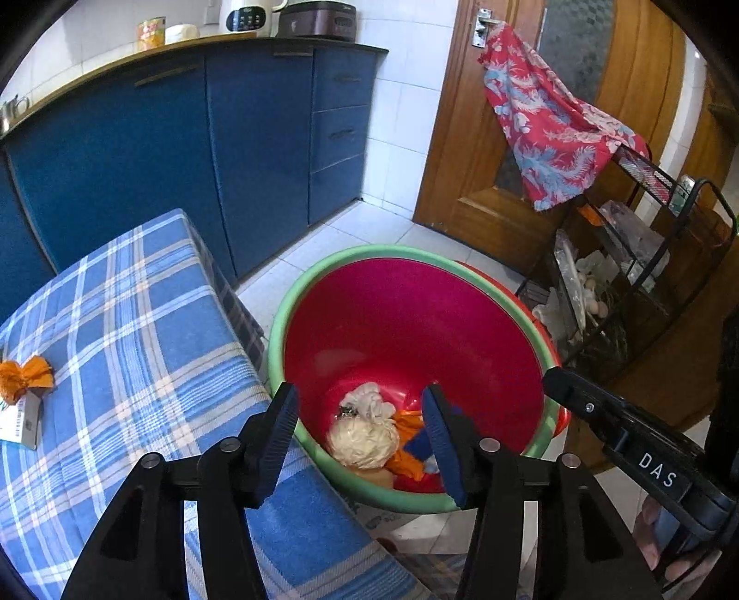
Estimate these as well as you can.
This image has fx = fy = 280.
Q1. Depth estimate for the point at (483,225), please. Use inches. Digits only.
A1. 43

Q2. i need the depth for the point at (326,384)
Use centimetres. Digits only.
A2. 39

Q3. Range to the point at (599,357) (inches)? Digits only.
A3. 23

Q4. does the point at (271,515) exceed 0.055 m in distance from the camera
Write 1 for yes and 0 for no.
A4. 1

